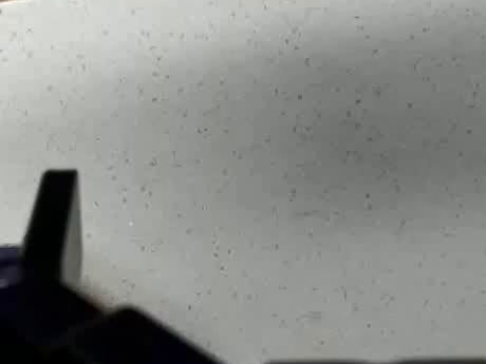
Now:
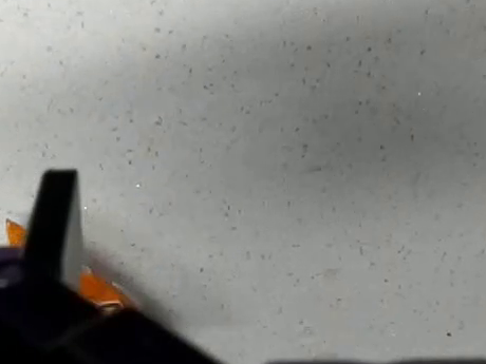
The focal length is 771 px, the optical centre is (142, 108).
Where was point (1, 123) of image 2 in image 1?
[2, 158]
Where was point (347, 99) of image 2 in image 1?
[335, 147]
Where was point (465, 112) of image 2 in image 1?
[450, 164]
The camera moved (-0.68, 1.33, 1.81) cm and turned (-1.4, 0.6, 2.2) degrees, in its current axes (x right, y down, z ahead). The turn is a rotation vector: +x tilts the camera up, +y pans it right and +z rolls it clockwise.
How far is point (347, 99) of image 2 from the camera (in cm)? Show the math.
Match in image 1: (335, 147)
Lens distortion: small
Corrected for the turn = (335, 147) rotated by (1.4, -0.6, -2.2) degrees = (327, 121)
Shift in y = 121 - 99 = 22 px
Pixels from centre = 121 - 108 = 13 px
Depth = (focal length * move down - pixels from centre * move ahead) / shift = (771 * 1.33 - 13 * 1.81) / 22 = (1025.43 - 23.53) / 22 = 1001.9 / 22 = 45.5 cm
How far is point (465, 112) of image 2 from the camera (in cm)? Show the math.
Match in image 1: (450, 164)
Lens distortion: small
Corrected for the turn = (450, 164) rotated by (1.4, -0.6, -2.2) degrees = (442, 133)
Shift in x = 442 - 465 = -23 px
Pixels from centre = 442 - 142 = 300 px
Depth = (focal length * move right - pixels from centre * move ahead) / shift = (771 * (-0.68) - 300 * 1.81) / (-23) = (-524.28 - 543) / (-23) = -1067.28 / (-23) = 46.4 cm
